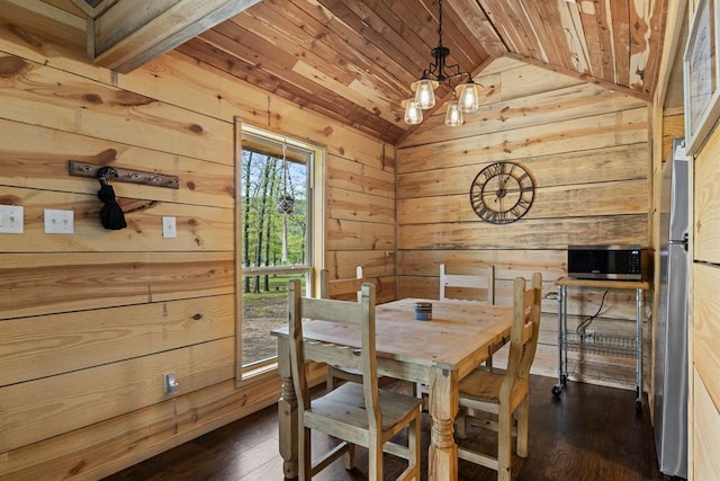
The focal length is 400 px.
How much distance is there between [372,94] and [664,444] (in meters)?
3.08

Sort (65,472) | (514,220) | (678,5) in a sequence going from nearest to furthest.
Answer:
(678,5) → (65,472) → (514,220)

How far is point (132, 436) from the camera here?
7.02 ft

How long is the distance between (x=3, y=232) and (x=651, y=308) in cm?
393

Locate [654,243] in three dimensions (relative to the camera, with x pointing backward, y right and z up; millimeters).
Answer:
(-2977, 2204, -25)

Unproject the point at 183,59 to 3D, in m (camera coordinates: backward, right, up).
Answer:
(-2.39, -1.06, 1.09)

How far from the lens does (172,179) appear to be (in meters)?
2.33

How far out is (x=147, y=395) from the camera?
7.23ft

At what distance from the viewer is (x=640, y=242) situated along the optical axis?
316 cm

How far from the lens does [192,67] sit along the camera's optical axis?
2.44m

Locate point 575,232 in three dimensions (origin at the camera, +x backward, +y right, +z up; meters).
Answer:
(-3.40, 1.84, 0.07)

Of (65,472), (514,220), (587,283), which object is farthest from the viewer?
(514,220)

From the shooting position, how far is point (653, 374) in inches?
105

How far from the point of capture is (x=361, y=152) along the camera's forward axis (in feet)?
12.8

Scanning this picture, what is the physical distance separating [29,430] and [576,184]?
393cm

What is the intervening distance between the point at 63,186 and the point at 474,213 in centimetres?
320

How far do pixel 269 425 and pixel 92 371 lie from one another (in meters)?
1.11

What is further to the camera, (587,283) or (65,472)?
(587,283)

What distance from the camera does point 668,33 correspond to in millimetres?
1966

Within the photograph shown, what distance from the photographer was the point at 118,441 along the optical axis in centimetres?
208

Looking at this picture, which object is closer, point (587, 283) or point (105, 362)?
point (105, 362)

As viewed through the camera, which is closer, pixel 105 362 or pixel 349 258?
pixel 105 362

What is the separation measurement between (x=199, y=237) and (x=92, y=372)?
902 mm
